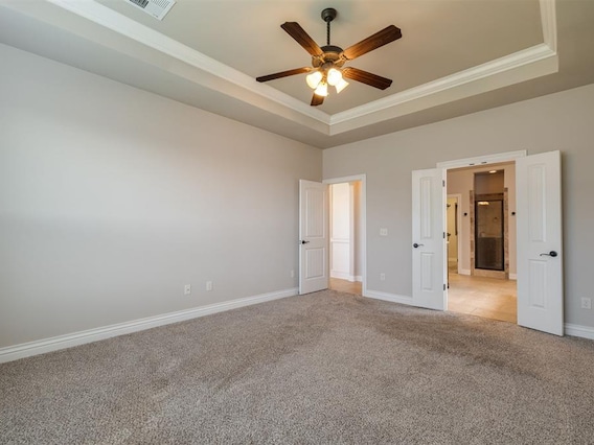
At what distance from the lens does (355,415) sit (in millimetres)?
1905

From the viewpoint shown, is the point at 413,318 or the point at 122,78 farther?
the point at 413,318

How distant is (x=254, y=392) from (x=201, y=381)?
46 centimetres

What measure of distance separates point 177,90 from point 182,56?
432mm

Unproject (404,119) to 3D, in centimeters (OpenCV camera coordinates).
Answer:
(156, -151, 435)

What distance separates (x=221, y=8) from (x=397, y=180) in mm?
3558

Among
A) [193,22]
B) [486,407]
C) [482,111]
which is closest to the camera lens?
[486,407]

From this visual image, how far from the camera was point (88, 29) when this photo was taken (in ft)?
8.01

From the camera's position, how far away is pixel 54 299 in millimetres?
2775

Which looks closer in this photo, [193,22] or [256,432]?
[256,432]

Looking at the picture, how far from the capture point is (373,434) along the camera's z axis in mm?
1736

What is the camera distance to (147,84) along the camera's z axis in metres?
3.21

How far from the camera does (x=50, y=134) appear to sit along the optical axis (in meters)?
2.75

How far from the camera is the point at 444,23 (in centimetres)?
271

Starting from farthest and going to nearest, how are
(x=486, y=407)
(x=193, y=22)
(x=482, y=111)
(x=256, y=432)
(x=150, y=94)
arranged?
(x=482, y=111)
(x=150, y=94)
(x=193, y=22)
(x=486, y=407)
(x=256, y=432)

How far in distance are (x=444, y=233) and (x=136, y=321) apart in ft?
14.1

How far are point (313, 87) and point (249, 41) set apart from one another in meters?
0.85

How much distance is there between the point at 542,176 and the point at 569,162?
325 mm

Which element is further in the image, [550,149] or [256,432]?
[550,149]

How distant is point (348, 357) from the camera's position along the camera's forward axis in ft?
8.97

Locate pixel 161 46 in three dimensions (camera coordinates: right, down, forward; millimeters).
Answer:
(-1360, -1762, 2859)

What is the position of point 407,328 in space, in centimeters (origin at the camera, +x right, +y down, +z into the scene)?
(132, 128, 358)

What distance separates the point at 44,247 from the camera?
2.72 meters
